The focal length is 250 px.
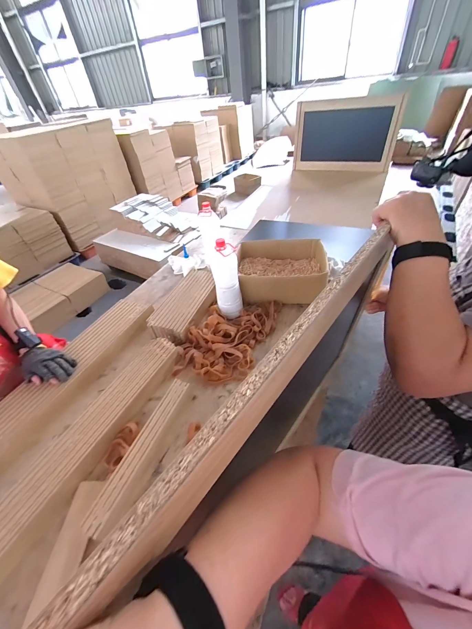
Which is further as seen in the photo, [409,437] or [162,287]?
[162,287]

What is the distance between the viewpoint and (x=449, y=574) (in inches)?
7.22

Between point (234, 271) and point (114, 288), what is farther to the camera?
point (114, 288)

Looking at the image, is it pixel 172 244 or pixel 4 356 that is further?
pixel 172 244

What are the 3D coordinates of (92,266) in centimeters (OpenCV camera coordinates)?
(-145.0, -48.6, 253.0)

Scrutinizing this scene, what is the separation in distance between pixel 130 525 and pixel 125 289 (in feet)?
7.599

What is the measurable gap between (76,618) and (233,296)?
78.1cm

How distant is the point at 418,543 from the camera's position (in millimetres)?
198

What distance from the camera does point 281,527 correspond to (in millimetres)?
223

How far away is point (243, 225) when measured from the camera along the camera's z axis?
151.6 cm

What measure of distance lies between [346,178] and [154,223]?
164.1 cm

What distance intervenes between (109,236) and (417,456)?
2.626 meters

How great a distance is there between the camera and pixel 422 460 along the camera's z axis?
0.618 metres

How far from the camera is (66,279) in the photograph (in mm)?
2040

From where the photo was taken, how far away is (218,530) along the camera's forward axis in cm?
19.0

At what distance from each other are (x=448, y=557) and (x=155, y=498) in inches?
8.57

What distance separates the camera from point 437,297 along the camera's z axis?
32.9 cm

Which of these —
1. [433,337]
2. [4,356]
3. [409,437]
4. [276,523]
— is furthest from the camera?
[4,356]

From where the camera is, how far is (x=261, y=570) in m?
0.191

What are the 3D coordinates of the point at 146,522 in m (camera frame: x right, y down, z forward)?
(-0.053, 0.124, 0.149)

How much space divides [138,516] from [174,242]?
7.363ft

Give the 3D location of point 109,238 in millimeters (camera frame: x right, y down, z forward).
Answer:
(-1195, -715, 2357)

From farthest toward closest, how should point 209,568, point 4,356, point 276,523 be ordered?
point 4,356
point 276,523
point 209,568
